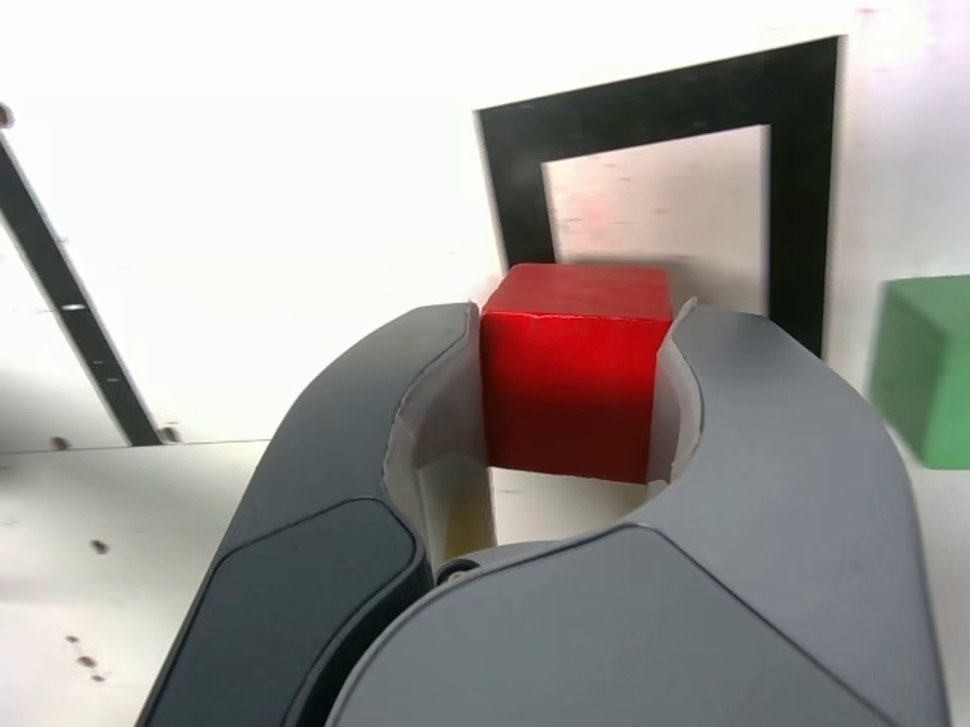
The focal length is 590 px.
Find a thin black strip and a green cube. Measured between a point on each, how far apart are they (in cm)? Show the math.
Thin black strip: pixel (25, 218), depth ≈ 22.5 cm
Green cube: pixel (920, 367), depth ≈ 15.6 cm
Difference in the image plane ≈ 29.7 cm
Depth difference = 22.5 - 15.6 = 6.9 cm
Straight-line distance = √(difference in the image plane² + depth difference²) = √(29.7² + 6.9²) = 30.5 cm
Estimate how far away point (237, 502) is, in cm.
27.5
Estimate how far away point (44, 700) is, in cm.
40.8
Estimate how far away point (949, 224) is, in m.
0.164
